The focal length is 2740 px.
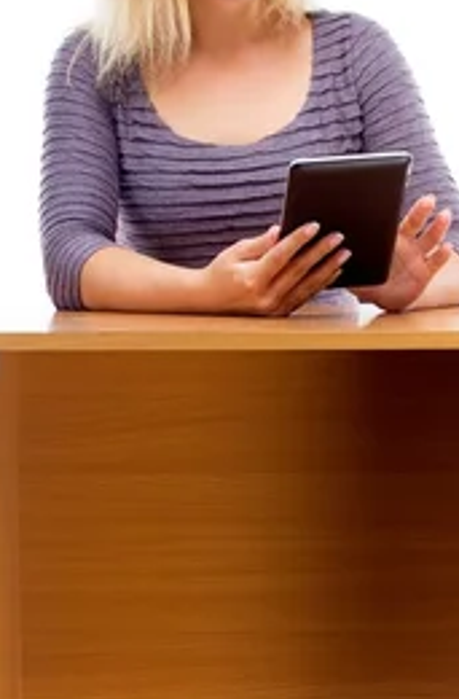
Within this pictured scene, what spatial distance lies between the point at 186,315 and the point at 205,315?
0.02m

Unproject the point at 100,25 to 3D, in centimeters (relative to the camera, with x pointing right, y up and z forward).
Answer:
(-16, 40, 339)

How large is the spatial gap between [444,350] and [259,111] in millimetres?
391

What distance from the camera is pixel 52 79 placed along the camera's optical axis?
11.2 feet

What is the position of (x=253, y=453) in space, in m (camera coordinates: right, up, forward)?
(0.03, -0.12, 3.23)

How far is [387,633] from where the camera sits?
3.22 metres

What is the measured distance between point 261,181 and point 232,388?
28 cm

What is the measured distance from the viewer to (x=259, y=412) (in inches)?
127

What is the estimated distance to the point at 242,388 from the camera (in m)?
3.22

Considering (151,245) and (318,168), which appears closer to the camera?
(318,168)

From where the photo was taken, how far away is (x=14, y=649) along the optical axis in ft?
10.3

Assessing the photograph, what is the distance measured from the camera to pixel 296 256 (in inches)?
119

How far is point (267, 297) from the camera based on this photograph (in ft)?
9.93

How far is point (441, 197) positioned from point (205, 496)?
1.58 ft

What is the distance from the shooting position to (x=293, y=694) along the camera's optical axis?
10.5 ft

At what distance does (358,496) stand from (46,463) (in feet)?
1.21

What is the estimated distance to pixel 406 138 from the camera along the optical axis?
3392 millimetres

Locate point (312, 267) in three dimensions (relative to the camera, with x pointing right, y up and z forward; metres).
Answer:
(0.09, 0.09, 3.03)

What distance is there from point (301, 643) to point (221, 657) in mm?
97
